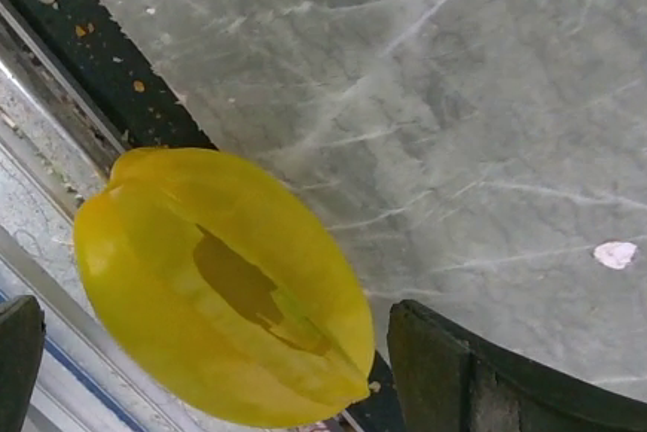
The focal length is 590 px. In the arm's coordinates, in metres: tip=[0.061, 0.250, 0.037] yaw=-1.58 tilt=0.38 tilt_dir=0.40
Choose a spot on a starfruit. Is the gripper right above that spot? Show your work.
Starfruit: at (220, 285)
Spot straight below the gripper: (225, 303)
Gap right in the image ≈ 0.000 m
Gap up in the image ≈ 0.012 m
Image right, in the arm's axes = (cos(yaw), sin(yaw)) = (cos(-1.58), sin(-1.58)) = (-0.009, -1.000)
Image up, in the arm's axes = (-sin(yaw), cos(yaw)) = (1.000, -0.009)
Move = gap right × image right + gap up × image up = 0.000 × (-0.009, -1.000) + 0.012 × (1.000, -0.009) = (0.012, 0.000) m
Goal = tip + move = (0.061, 0.250) + (0.012, 0.000) = (0.073, 0.250) m
Length of the move = √(0.012² + 0.000²) = 0.012 m
Lined up (within 0.02 m)? 0.012 < 0.02, so yes
